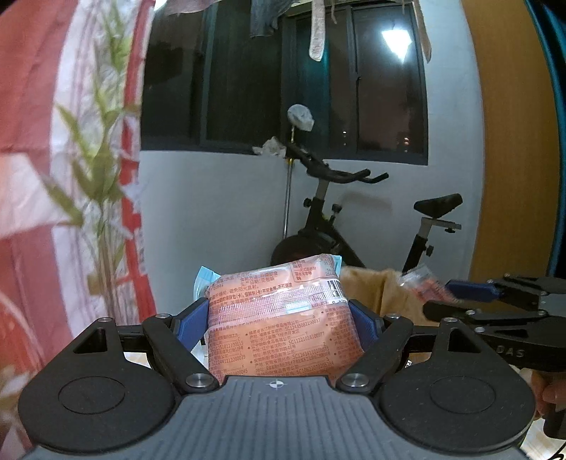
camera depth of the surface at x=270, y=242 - 1.66 m
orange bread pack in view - Yes
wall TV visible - No
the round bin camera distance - Can't see any round bin
